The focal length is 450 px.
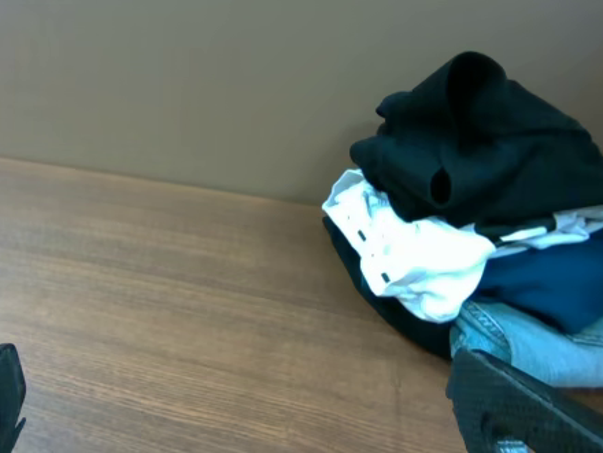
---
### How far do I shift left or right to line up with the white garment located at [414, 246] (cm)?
right 13.9 cm

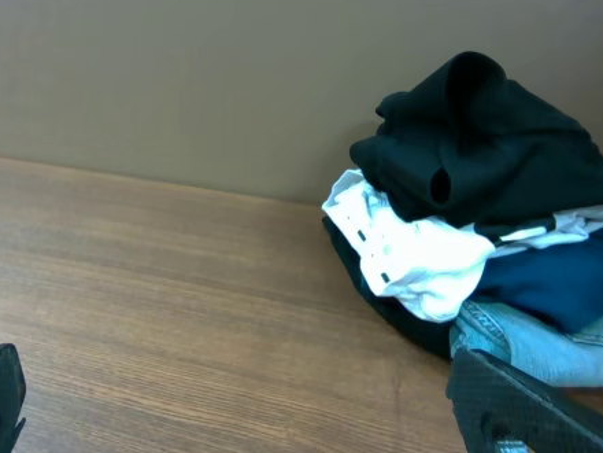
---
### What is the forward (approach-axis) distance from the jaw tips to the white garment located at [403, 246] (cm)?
~26.1 cm

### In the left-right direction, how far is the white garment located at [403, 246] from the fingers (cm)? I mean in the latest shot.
right 13.3 cm

